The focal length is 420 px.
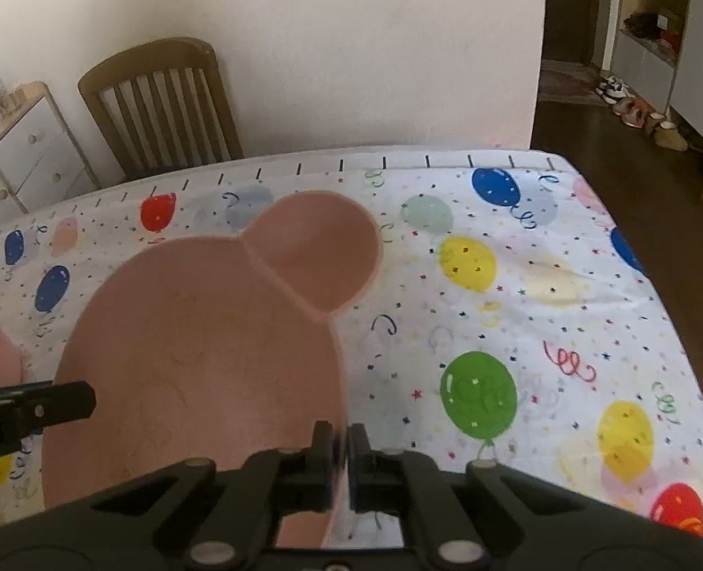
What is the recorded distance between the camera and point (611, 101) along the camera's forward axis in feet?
6.304

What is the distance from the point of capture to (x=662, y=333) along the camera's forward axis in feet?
0.746

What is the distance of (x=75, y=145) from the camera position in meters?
0.990

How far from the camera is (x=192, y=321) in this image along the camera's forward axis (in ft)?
0.618

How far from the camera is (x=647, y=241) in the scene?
4.197 ft

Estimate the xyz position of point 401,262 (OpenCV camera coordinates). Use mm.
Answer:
(34, -16, 286)

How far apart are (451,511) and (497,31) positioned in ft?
3.551

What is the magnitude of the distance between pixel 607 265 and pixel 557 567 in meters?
0.278

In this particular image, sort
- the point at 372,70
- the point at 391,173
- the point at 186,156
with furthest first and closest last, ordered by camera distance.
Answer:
the point at 186,156
the point at 372,70
the point at 391,173

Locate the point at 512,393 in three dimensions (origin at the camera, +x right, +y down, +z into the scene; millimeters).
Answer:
(91, 58, 219)

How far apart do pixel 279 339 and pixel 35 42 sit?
1.204 metres

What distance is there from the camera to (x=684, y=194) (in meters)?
1.435

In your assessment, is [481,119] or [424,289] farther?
[481,119]

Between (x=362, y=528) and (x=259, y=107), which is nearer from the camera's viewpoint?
(x=362, y=528)

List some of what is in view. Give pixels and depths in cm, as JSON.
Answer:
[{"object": "balloon tablecloth", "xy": [518, 316], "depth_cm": 24.9}]

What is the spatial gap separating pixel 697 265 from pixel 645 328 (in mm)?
1463

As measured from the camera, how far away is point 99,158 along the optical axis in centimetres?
105.2

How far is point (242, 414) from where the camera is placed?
17.1 cm
